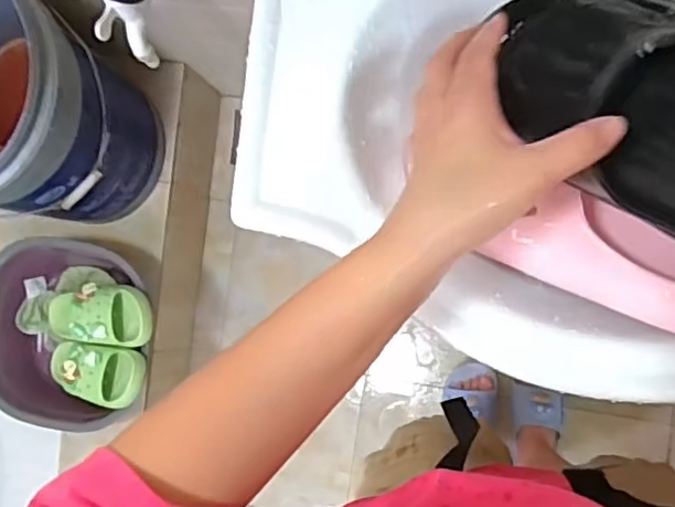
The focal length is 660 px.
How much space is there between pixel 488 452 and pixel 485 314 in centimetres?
27.9

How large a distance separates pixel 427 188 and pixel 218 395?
13.3 centimetres

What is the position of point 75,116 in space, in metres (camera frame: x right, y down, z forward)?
(-0.345, -0.172, 0.953)

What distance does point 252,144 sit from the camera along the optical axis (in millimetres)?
453

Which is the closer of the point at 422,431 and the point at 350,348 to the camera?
the point at 350,348

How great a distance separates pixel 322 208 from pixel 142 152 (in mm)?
791

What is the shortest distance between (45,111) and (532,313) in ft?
2.334

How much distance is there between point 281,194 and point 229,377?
0.601 feet

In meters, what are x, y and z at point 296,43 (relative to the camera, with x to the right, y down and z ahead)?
(-0.024, -0.131, 0.457)

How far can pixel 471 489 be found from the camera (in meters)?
0.377

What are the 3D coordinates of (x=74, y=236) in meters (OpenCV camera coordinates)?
(-0.462, -0.018, 1.234)

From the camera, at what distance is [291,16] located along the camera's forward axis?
0.457 meters

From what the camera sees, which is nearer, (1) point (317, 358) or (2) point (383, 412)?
(1) point (317, 358)

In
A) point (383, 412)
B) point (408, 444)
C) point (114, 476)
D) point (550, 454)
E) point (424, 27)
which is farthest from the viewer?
point (383, 412)

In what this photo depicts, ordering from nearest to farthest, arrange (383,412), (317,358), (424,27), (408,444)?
(317,358) → (424,27) → (408,444) → (383,412)

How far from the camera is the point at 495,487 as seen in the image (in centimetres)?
37.5

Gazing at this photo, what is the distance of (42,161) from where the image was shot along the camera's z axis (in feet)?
3.010

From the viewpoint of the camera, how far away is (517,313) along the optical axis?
425mm

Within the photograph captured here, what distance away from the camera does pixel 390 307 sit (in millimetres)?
307

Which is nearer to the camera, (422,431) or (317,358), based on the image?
(317,358)

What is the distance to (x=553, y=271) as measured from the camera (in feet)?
1.365

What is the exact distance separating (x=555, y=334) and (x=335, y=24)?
0.244 metres

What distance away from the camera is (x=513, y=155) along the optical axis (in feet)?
0.998
